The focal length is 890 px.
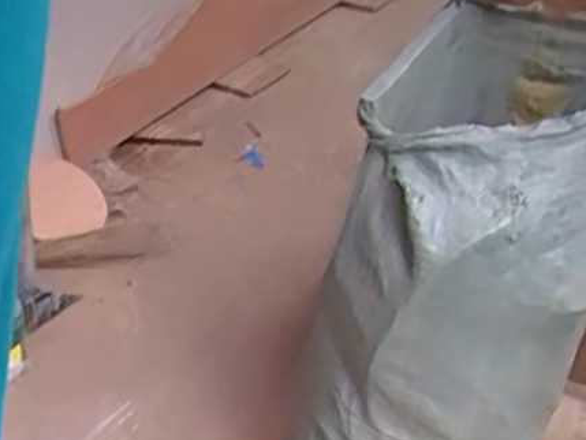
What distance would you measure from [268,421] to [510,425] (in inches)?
25.02

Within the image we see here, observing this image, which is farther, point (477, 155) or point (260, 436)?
point (260, 436)

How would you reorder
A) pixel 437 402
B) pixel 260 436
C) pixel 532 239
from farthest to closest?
1. pixel 260 436
2. pixel 437 402
3. pixel 532 239

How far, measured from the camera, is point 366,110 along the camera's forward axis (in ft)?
3.587

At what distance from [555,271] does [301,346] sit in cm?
88.8

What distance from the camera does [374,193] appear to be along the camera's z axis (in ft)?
3.578

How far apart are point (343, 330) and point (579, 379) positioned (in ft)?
2.472

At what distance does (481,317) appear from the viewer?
1.113 metres

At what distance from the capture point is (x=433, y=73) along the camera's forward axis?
1238 mm

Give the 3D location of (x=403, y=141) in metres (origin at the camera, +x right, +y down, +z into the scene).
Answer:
(0.130, -0.093, 1.075)

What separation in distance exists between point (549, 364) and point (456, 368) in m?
0.113

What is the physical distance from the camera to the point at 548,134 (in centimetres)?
107.0

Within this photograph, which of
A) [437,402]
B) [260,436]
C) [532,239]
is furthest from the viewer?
[260,436]

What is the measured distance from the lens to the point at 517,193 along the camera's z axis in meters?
1.057

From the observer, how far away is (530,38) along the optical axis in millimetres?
1169

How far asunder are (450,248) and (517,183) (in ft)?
0.371

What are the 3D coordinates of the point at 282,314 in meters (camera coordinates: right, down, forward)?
(-0.025, 0.215, 2.021)

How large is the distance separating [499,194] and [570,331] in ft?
0.669

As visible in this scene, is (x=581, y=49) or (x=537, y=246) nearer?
(x=537, y=246)

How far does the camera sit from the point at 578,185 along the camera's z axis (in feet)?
3.540

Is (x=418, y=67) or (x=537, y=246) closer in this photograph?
(x=537, y=246)

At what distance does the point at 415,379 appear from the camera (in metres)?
1.156

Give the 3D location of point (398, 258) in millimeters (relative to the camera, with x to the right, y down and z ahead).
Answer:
(126, 47, 1088)
